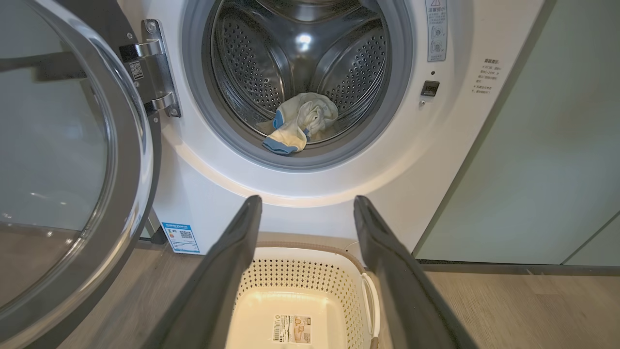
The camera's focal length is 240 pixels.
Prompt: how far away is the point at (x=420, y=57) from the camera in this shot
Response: 32.7 centimetres.

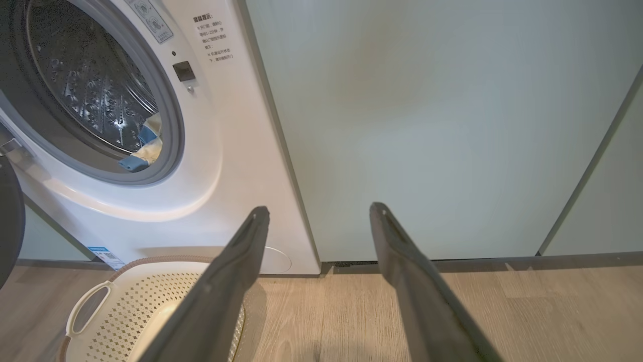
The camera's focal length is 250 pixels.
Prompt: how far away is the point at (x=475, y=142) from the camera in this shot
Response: 31.8 centimetres.

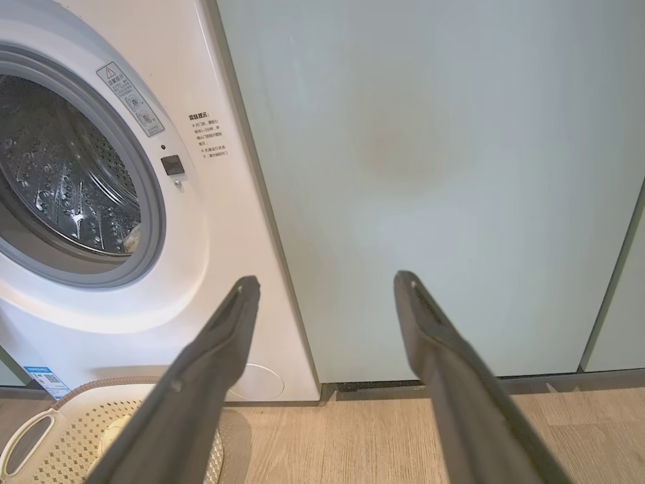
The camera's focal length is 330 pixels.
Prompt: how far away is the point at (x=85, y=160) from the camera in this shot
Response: 47.2 centimetres.

